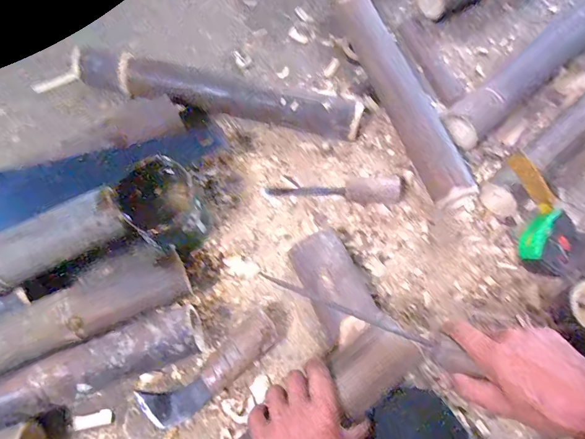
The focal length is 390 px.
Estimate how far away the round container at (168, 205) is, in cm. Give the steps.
Endpoints: (132, 169), (201, 244)
Physical span ≈ 14.5 cm
Apparent span = √((201 − 132)² + (244 − 169)²) = 102 px
Distance from the camera = focal length × physical span ÷ apparent span = 390 × 14.5 ÷ 102 = 55.4 cm
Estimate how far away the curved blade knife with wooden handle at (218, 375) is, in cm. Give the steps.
Endpoints: (145, 415), (278, 324)
Physical span ≈ 20.7 cm
Apparent span = √((278 − 145)² + (415 − 324)²) = 161 px
Distance from the camera = focal length × physical span ÷ apparent span = 390 × 20.7 ÷ 161 = 50.1 cm
